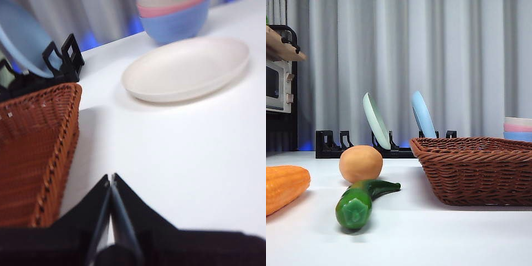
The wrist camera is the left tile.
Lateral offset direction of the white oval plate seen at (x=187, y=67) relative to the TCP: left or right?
Right.
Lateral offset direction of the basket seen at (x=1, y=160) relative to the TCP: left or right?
Left.
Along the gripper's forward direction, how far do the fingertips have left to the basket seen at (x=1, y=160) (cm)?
Roughly 24.6 cm.
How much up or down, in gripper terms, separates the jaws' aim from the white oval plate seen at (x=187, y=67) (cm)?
Up: 1.8 cm.
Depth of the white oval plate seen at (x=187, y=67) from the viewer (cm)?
Roughly 44.4 cm.
